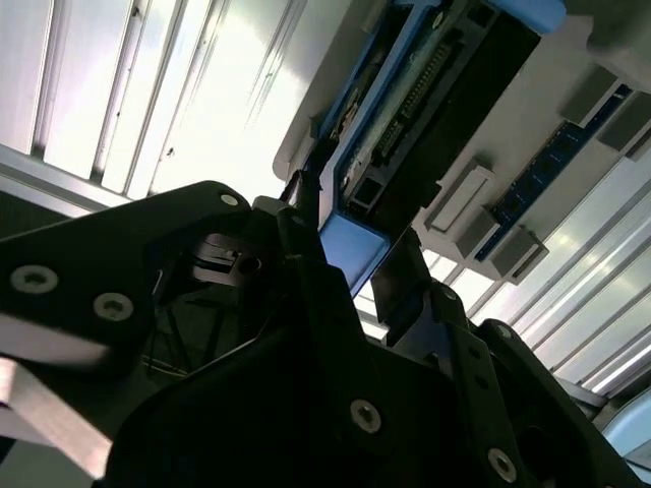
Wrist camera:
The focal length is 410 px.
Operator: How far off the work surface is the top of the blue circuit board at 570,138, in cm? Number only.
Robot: 3.1
